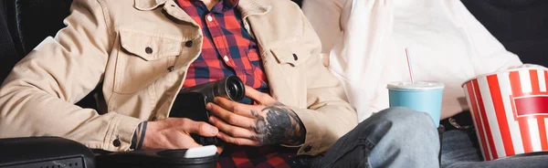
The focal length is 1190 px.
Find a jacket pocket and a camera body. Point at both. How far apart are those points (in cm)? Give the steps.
Jacket pocket: at (143, 59), depth ~ 213.1 cm
Camera body: at (205, 96), depth ~ 200.5 cm
Gap in the image plane ~ 13.3 cm
Depth gap = 213.1 - 200.5 = 12.6 cm
Distance = sqrt(gap in the image plane**2 + depth gap**2) = sqrt(13.3**2 + 12.6**2) = 18.3 cm
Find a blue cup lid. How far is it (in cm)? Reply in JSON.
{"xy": [415, 86], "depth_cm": 221.1}
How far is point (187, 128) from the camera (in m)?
1.985
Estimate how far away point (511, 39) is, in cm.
276.9
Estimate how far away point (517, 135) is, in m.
2.216
